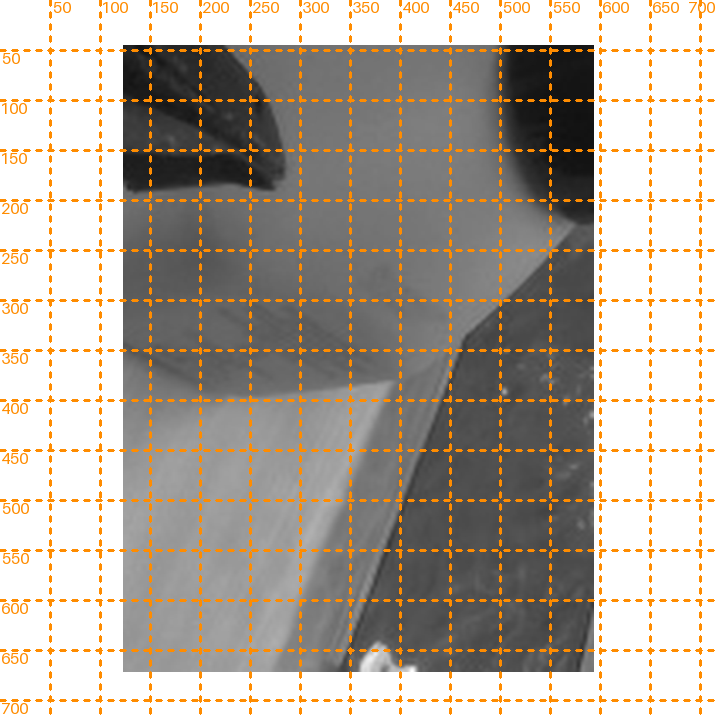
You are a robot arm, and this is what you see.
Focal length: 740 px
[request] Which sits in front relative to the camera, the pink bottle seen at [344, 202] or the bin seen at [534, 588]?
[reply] pink bottle
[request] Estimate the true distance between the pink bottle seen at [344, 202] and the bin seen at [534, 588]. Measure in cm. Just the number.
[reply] 13
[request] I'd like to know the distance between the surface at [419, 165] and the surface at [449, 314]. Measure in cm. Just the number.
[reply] 3
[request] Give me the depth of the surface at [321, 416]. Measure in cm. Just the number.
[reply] 24
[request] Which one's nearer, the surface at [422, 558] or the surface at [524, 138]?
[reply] surface at [524, 138]
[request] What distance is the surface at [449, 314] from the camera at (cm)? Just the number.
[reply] 14
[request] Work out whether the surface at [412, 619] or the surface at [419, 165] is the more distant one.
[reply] surface at [412, 619]
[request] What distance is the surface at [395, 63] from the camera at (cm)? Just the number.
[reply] 12
